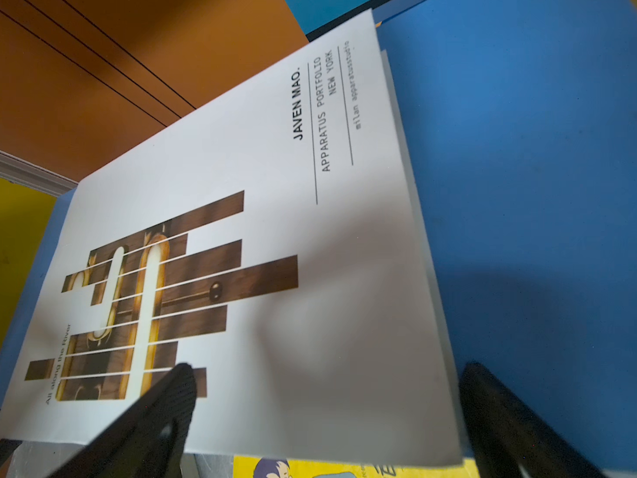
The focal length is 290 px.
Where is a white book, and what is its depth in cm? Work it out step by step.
Location: (241, 259)
Opposite edges: (227, 454), (250, 79)
Apparent span = sqrt((250 - 227)^2 + (454 - 79)^2) = 376 px
Real span ≈ 17.0 cm
Distance from the camera = focal length * real span / apparent span = 290 * 17.0 / 376 = 13.1 cm
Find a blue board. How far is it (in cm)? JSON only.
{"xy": [584, 176], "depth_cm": 10.3}
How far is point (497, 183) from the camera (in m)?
0.12
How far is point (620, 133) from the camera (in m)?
0.10
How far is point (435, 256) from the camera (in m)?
0.12
